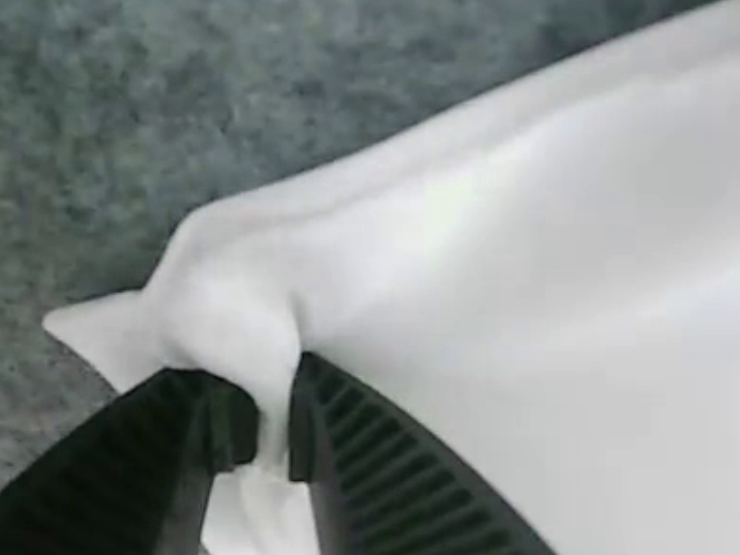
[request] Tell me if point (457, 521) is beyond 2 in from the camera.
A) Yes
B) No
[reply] A)
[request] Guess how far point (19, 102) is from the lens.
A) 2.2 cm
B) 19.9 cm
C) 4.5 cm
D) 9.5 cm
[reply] D)
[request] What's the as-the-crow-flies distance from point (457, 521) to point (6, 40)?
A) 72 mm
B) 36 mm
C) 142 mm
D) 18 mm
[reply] A)
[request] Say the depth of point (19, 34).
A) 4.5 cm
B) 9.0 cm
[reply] B)
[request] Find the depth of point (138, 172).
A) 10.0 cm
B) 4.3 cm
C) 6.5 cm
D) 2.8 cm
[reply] A)
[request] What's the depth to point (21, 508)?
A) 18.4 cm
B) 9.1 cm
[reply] B)
